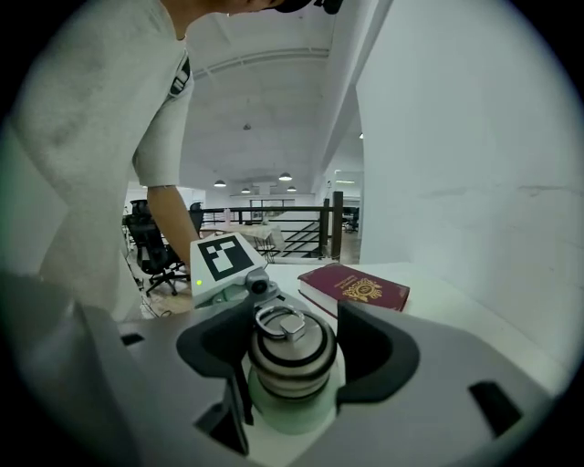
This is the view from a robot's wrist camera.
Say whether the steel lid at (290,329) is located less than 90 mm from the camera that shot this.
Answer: yes
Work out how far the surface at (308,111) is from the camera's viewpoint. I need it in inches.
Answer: Depth: 99.9 in.
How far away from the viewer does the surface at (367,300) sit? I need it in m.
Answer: The camera is 0.223 m from the surface at (367,300).
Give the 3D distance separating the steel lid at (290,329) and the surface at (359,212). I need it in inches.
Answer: They're about 200.3 in apart.
